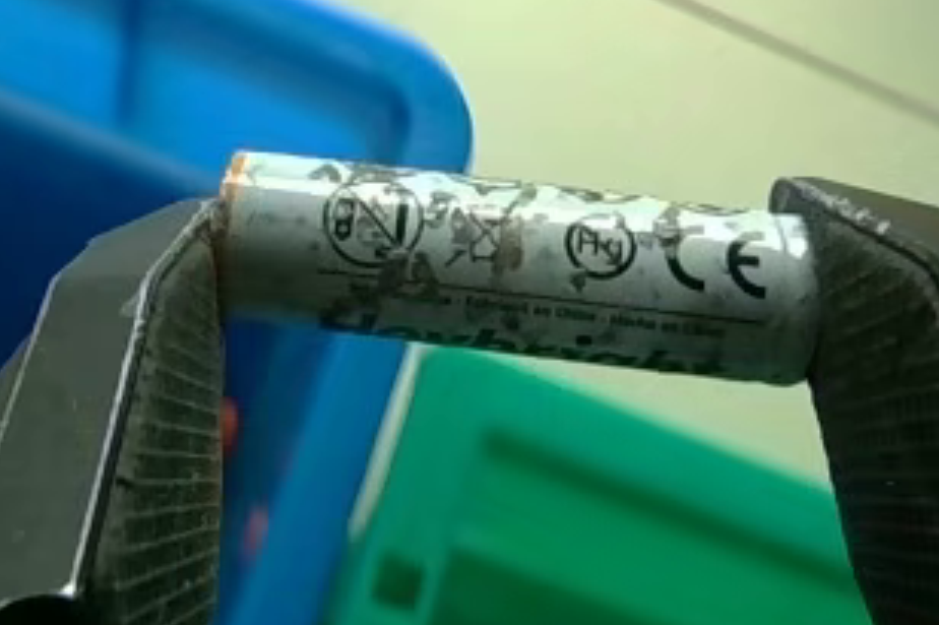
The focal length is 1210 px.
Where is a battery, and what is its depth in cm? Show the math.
Location: (516, 269)
Endpoints: (222, 233), (813, 303)
Span in pixels = sqrt((813 - 222)**2 + (303 - 233)**2) = 595 px
Actual span ~ 4.6 cm
Depth = focal length * actual span / span in pixels = 1210 * 4.6 / 595 = 9.4 cm
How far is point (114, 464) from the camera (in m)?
0.065
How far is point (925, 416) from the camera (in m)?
0.074
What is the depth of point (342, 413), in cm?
16.8
